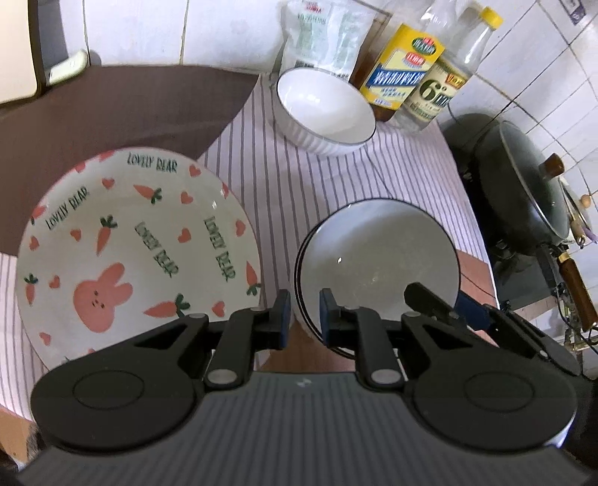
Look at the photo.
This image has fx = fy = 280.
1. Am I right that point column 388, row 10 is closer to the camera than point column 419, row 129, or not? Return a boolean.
True
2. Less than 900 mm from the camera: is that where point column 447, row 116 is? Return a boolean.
True
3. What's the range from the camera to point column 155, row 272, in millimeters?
~190 mm
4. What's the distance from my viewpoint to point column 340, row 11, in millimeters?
~266 mm
